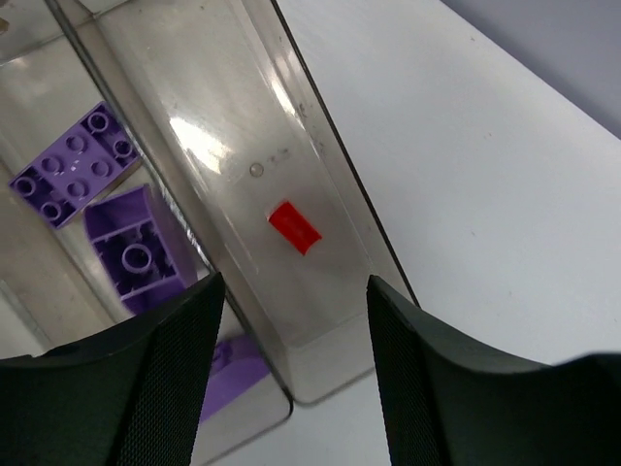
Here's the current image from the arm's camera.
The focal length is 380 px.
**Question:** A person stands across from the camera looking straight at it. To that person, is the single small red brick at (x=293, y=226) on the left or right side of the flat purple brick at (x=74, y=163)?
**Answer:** Left.

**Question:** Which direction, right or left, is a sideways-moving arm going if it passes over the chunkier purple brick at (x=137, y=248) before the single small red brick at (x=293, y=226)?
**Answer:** Right.

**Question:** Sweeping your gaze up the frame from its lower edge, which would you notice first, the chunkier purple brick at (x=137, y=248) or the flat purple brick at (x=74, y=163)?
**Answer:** The chunkier purple brick.

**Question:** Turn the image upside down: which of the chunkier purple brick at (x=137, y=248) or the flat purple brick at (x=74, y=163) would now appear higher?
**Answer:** The chunkier purple brick.

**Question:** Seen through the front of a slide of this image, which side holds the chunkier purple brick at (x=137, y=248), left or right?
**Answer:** Left.

